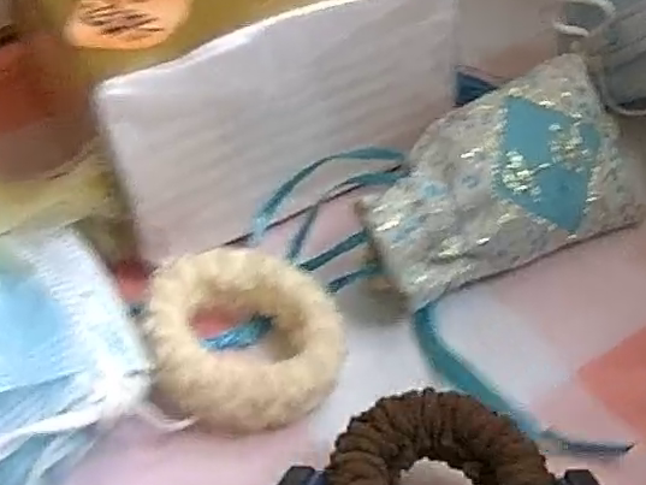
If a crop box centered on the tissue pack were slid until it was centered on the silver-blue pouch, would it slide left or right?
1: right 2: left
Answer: 1
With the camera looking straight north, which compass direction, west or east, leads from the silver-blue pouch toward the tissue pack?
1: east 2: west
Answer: 2
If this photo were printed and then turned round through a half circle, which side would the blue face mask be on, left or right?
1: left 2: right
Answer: 2
